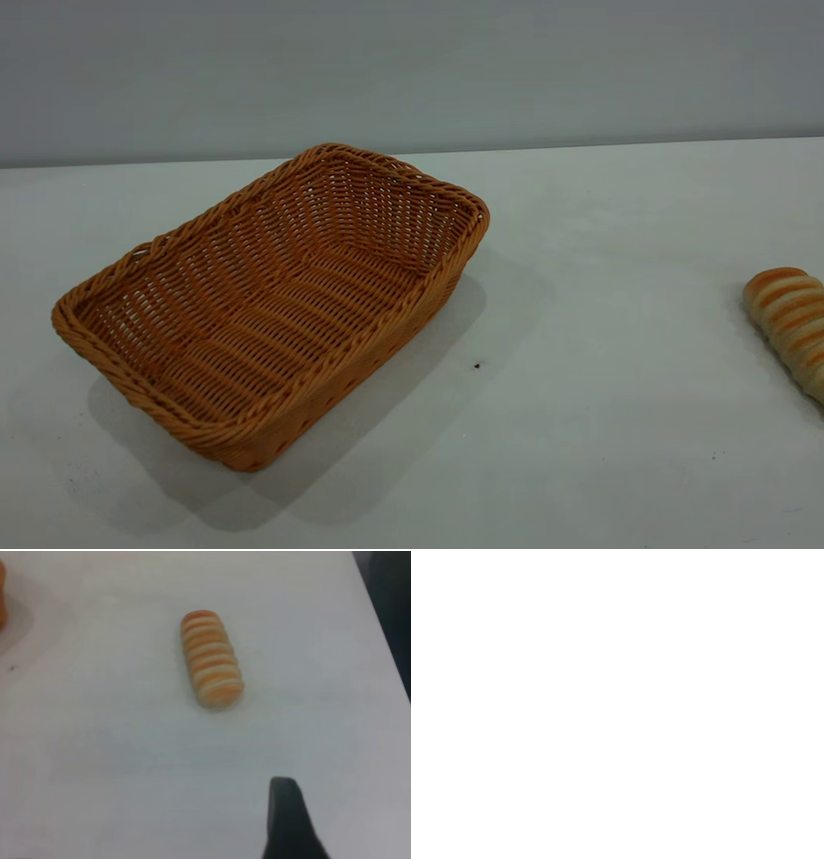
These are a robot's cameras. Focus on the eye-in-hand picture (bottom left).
grip width for the long bread at (211, 659) (centimeters):
6.1
camera-to-long bread at (211, 659) distance (centimeters):
47.9
